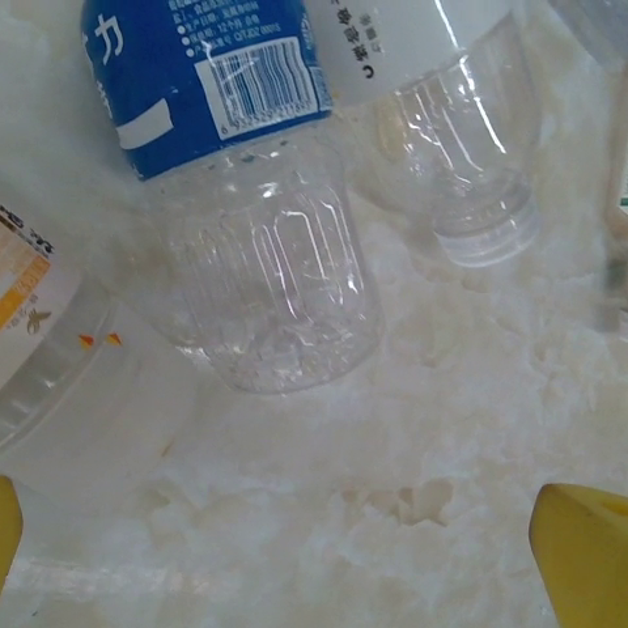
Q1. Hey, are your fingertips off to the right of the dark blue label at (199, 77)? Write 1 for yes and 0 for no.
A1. 1

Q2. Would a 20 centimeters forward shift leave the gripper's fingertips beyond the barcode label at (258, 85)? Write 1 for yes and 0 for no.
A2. 1

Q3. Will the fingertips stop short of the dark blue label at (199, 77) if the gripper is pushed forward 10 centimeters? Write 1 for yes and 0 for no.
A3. 0

